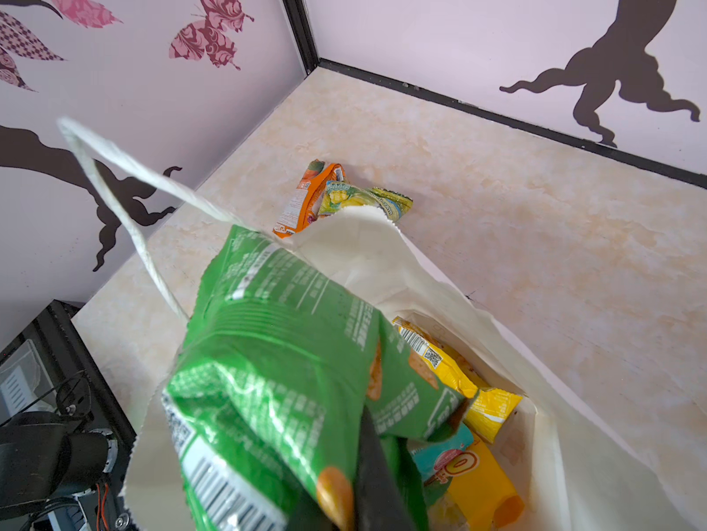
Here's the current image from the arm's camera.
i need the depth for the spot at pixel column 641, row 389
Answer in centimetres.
32.9 cm.
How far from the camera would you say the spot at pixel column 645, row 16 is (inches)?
13.9 in.
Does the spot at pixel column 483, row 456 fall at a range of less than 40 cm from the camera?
Yes.
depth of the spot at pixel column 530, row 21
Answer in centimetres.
42.1 cm.
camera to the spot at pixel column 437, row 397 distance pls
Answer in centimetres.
10.8 cm.
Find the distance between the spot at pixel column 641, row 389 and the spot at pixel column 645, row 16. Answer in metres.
0.407 m.
